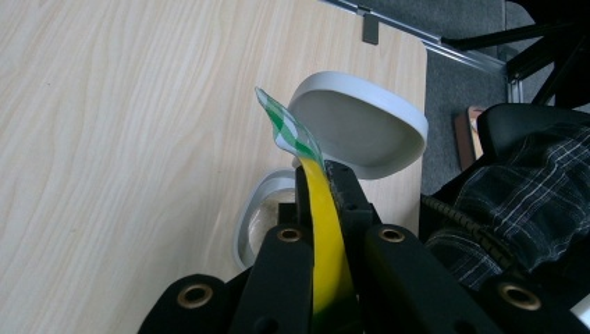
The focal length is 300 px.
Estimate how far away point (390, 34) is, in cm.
39.9
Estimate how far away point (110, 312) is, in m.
0.240
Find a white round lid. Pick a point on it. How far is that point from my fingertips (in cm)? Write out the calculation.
Where the fingertips would meet: at (320, 186), depth ≈ 11.4 cm
White round lid: at (368, 127), depth ≈ 16.5 cm
Ahead = object depth − fingertip depth = 16.5 − 11.4 = 5.1 cm
Right of the fingertips ≈ 3.0 cm
Down from the fingertips ≈ -2.9 cm
Distance = √(ahead² + right² + down²) = √(5.1² + 3.0² + (-2.9)²) = 6.6 cm
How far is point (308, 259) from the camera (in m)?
0.063
